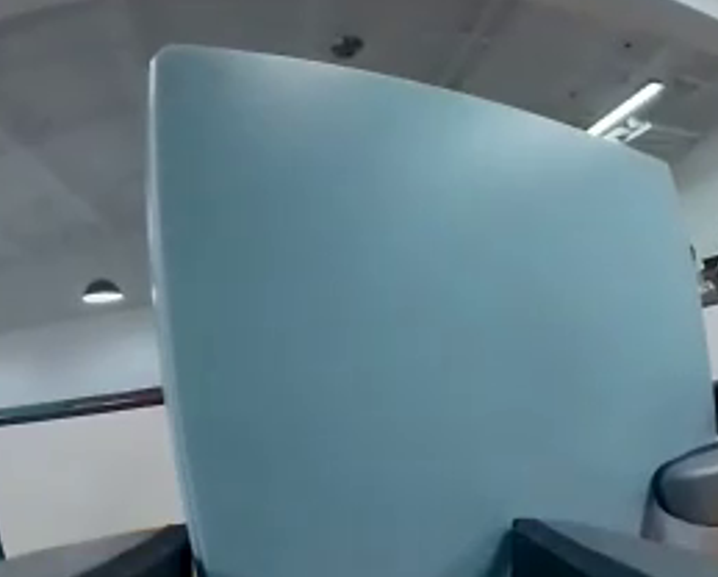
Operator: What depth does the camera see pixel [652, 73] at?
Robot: roughly 3.56 metres
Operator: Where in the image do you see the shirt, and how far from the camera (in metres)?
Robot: no shirt in this image
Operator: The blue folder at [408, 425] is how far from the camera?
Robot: roughly 0.08 metres
